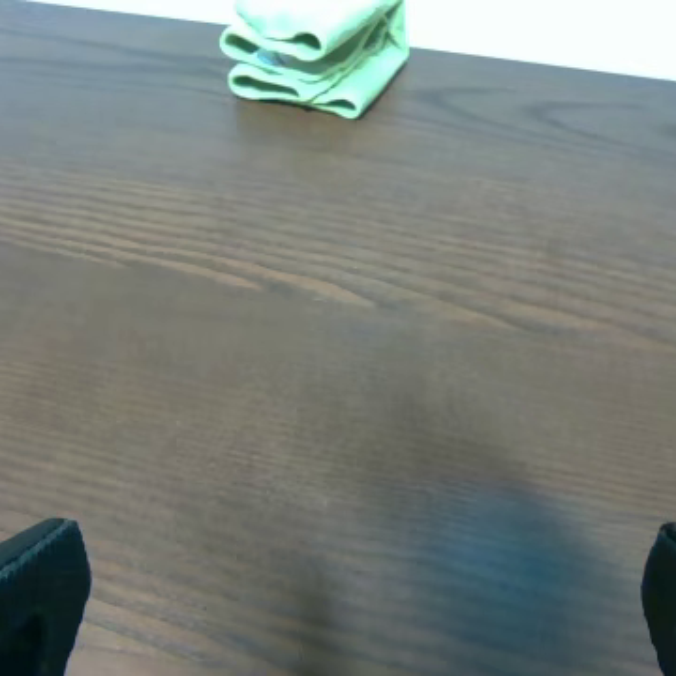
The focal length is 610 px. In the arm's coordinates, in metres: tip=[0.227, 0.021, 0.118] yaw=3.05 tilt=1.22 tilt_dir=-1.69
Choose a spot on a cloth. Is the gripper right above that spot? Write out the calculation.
Cloth: pixel (322, 62)
Going straight down, the gripper lands: below the image
Offset right in the image ≈ -0.023 m
Offset up in the image ≈ 0.417 m
Image right, in the arm's axes = (cos(yaw), sin(yaw)) = (cos(3.05), sin(3.05)) = (-0.996, 0.091)
Image up, in the arm's axes = (-sin(yaw), cos(yaw)) = (-0.091, -0.996)
Move = offset right × image right + offset up × image up = -0.023 × (-0.996, 0.091) + 0.417 × (-0.091, -0.996) = (-0.015, -0.417) m
Target = tip + move = (0.227, 0.021) + (-0.015, -0.417) = (0.212, -0.396) m
Distance to move = √((-0.015)² + (-0.417)²) = 0.417 m
Lined up (within 0.02 m)? 0.417 ≥ 0.02, so no
